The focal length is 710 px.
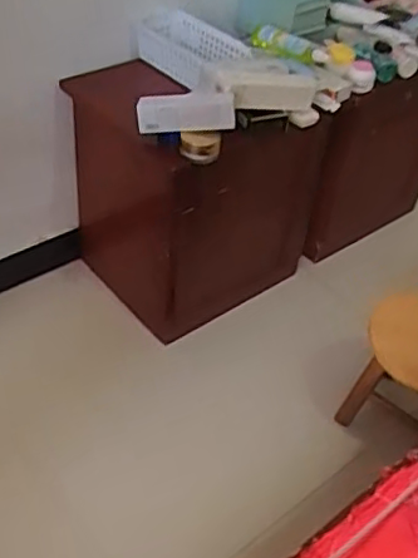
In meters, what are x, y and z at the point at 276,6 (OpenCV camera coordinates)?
(0.143, -0.576, 1.479)

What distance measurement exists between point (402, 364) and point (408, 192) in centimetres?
67.2

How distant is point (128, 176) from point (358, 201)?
0.552 metres

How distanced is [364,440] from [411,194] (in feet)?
2.291

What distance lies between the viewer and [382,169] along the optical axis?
5.140ft

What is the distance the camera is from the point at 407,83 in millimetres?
1422

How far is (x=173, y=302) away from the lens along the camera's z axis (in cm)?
143.1

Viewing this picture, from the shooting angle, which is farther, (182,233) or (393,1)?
(393,1)

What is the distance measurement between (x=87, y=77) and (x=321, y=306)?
2.281 ft

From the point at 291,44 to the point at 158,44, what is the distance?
264 millimetres

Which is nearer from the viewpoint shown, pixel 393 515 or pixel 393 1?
pixel 393 515

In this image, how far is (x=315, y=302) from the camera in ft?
5.173

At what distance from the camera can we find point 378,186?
1.607 m

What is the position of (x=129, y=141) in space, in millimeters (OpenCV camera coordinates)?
(-140, -245, 1248)

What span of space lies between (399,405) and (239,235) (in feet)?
1.494

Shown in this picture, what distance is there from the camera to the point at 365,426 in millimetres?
1373

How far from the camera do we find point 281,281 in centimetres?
159.8

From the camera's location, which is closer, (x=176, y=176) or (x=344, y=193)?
(x=176, y=176)

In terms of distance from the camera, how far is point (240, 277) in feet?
4.859

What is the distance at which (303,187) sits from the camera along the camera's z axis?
1.359m

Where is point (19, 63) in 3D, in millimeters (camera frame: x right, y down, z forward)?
(-300, -342, 1116)

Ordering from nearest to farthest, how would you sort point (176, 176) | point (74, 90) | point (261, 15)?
point (176, 176)
point (74, 90)
point (261, 15)

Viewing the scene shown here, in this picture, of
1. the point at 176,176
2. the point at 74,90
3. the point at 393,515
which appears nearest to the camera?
the point at 393,515
